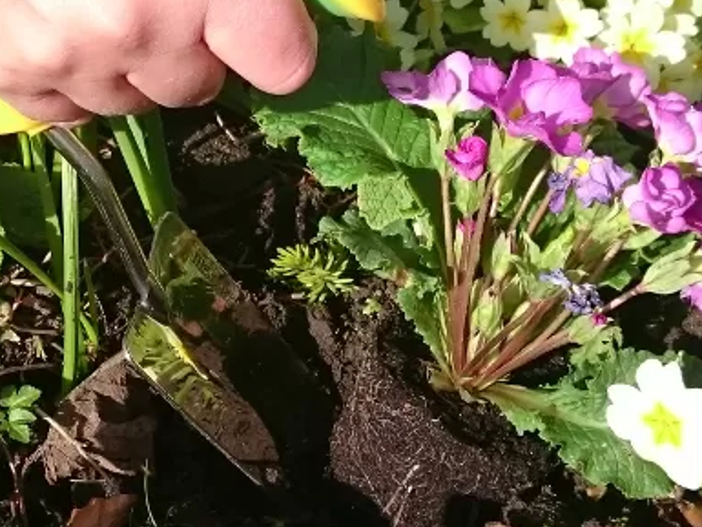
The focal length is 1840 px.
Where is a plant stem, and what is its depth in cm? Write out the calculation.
Position in the image: (70, 276)
Opposite edges: (68, 392), (70, 165)
Span in pixels = √((70 - 68)² + (392 - 165)²) = 227 px
True span ≈ 6.8 cm
Depth = focal length · true span / span in pixels = 1840 · 6.8 / 227 = 55.1 cm
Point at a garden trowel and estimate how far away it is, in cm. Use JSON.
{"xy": [179, 267], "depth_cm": 55.0}
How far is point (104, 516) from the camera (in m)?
0.542
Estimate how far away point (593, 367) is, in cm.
55.4
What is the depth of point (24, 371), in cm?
58.5
